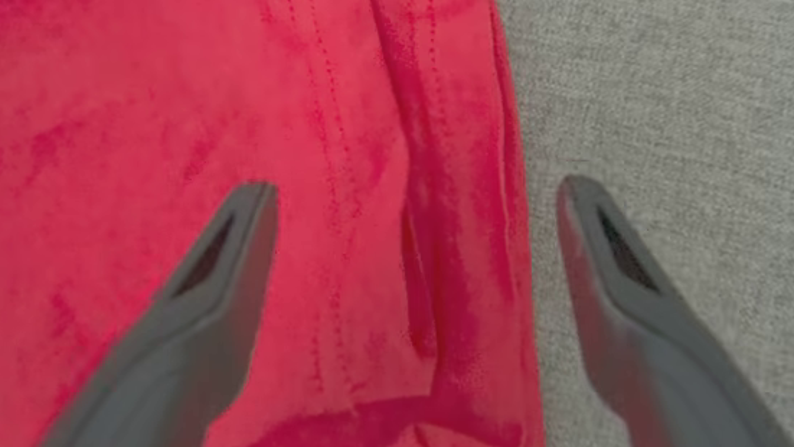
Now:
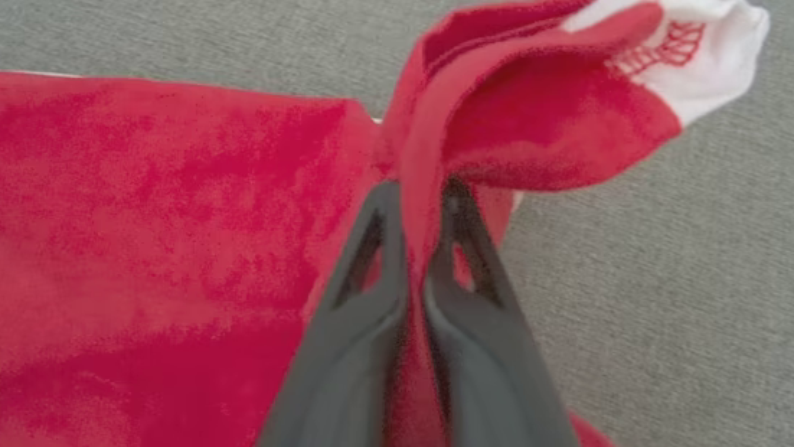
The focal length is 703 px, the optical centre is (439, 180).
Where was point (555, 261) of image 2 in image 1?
[734, 292]
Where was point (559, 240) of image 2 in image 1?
[740, 253]
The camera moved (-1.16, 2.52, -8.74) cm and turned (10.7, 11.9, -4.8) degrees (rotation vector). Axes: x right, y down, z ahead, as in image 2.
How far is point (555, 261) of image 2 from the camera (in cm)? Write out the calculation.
Match in image 1: (734, 292)
Lens distortion: small
With the camera's turn undone = (734, 292) rotated by (-10.7, -11.9, 4.8) degrees = (568, 440)
Shift in y = 440 - 261 = 179 px
Pixels from centre = 440 - 180 = 260 px
Depth = (focal length * move down - pixels from centre * move ahead) / shift = (703 * 2.52 - 260 * (-8.74)) / 179 = (1771.56 - (-2272.4)) / 179 = 4043.96 / 179 = 22.6 cm
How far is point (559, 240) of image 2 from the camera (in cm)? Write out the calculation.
Match in image 1: (740, 253)
Lens distortion: small
With the camera's turn undone = (740, 253) rotated by (-10.7, -11.9, 4.8) degrees = (575, 400)
Shift in y = 400 - 240 = 160 px
Pixels from centre = 400 - 180 = 220 px
Depth = (focal length * move down - pixels from centre * move ahead) / shift = (703 * 2.52 - 220 * (-8.74)) / 160 = (1771.56 - (-1922.8)) / 160 = 3694.36 / 160 = 23.1 cm
